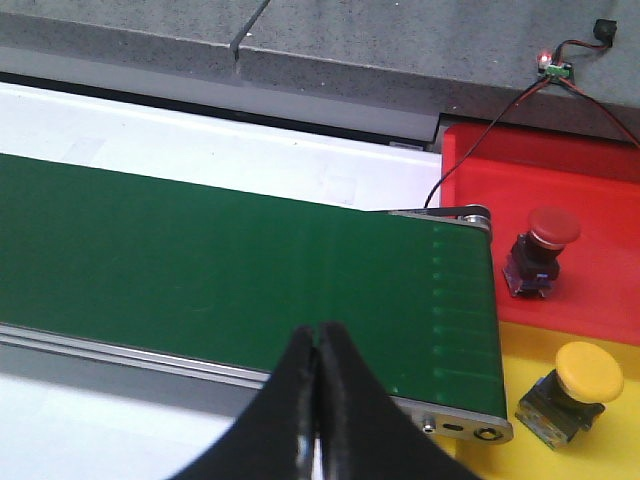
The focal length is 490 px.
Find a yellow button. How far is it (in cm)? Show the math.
Location: (590, 374)
Edge pixels: (557, 372), (621, 372)
Apparent size = 621 - 557 = 64 px
Real size ≈ 3.7 cm
Depth = focal length · real size / apparent size = 490 · 3.7 / 64 = 28.3 cm
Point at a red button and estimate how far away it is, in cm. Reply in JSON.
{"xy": [552, 224], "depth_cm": 37.3}
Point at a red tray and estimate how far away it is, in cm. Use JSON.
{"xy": [521, 170], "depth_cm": 53.5}
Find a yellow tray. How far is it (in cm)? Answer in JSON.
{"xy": [605, 452], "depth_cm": 33.5}
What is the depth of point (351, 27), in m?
0.548
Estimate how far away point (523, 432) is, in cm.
34.2
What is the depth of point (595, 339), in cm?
36.1
